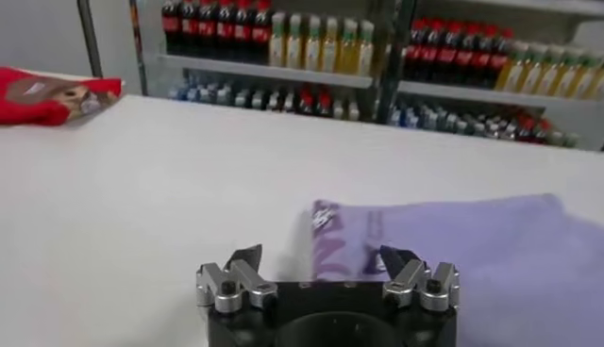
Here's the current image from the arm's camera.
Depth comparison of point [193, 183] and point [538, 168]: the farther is point [538, 168].
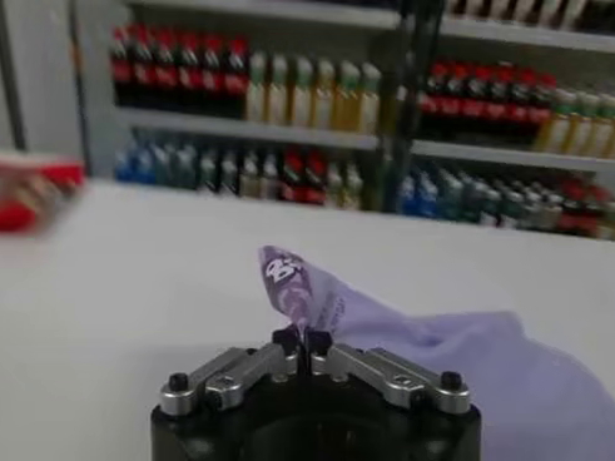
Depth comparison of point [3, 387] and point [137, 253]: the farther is point [137, 253].
